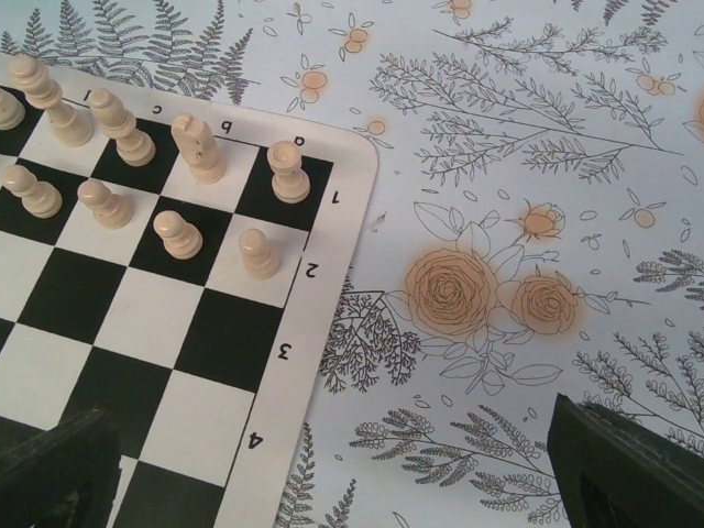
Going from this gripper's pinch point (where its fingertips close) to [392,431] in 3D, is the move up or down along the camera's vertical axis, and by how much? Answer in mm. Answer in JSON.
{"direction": "down", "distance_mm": 32}

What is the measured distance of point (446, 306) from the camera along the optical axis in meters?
0.206

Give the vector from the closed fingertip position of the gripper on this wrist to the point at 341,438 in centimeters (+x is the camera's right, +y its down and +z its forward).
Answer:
(-0.3, 3.5, 9.2)

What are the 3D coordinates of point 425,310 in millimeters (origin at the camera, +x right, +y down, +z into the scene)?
(31, 20, 205)

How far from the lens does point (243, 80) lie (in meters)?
0.243

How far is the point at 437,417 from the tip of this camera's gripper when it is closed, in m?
0.106

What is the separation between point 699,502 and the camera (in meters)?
0.062

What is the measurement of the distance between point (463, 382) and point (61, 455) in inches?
6.04

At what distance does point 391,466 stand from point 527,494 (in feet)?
0.174

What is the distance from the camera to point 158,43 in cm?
25.1

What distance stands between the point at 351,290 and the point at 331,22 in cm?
15.2

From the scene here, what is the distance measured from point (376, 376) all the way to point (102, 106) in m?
0.159

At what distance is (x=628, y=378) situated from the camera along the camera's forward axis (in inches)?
7.76

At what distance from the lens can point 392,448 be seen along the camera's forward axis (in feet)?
0.612

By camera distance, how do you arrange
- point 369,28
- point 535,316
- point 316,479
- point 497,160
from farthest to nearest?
point 369,28 → point 497,160 → point 535,316 → point 316,479

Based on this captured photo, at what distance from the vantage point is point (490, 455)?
0.611 feet

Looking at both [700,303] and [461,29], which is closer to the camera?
[700,303]

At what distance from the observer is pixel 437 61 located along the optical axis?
25.0 centimetres

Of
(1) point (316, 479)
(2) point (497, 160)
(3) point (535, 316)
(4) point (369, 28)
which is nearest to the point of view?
(1) point (316, 479)

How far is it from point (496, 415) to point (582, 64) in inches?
7.31

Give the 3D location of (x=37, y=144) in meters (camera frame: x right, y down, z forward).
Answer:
(-0.156, -0.059, 0.227)

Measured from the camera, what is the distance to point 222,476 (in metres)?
0.181

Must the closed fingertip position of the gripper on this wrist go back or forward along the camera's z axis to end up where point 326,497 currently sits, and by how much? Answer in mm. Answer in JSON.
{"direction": "forward", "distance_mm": 85}

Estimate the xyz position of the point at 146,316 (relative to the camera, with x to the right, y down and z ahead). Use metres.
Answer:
(-0.089, 0.023, 0.201)

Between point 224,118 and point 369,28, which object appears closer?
point 224,118

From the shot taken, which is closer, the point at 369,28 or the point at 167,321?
the point at 167,321

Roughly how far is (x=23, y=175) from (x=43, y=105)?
0.032 m
